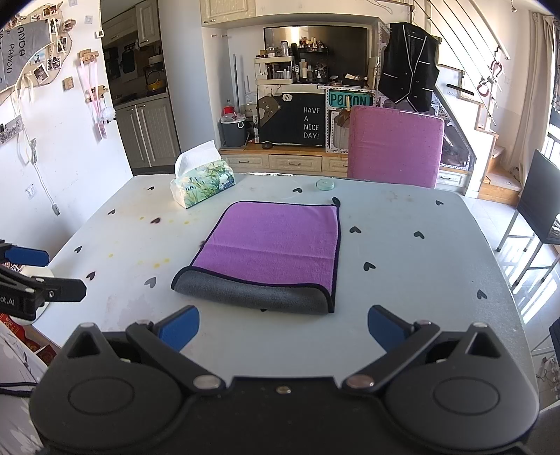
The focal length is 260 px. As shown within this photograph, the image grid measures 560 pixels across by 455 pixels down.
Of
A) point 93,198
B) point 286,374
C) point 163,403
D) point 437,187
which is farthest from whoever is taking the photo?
point 437,187

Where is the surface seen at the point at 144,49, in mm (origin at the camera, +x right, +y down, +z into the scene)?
(-1431, -1948, 1793)

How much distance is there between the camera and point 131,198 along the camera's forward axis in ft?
2.504

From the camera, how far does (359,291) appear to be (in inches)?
17.82

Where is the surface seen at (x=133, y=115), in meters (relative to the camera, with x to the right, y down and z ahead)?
(-1.608, -1.345, 2.179)

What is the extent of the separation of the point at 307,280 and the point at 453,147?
2.177 meters

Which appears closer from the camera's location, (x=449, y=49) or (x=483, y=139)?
(x=449, y=49)

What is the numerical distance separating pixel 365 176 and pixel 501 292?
1.649m

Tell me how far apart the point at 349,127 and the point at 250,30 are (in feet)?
4.656

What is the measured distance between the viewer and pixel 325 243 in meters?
0.549

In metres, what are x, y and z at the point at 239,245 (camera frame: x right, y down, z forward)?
(-0.100, 0.006, 0.556)

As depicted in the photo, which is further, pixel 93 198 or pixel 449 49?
pixel 449 49

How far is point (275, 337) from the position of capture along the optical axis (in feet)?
1.287

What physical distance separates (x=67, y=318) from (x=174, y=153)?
2425mm

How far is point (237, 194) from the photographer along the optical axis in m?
0.722

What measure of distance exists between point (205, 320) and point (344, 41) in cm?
249.8

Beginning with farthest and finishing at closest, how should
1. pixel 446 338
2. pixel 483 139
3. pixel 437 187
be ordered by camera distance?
1. pixel 437 187
2. pixel 483 139
3. pixel 446 338

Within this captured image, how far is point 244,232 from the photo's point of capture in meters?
0.586

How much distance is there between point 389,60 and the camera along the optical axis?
1.466 m

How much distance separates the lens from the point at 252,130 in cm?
236.0

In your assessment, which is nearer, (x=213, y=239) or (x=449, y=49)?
(x=213, y=239)

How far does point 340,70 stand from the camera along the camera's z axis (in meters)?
1.974

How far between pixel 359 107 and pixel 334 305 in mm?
1727
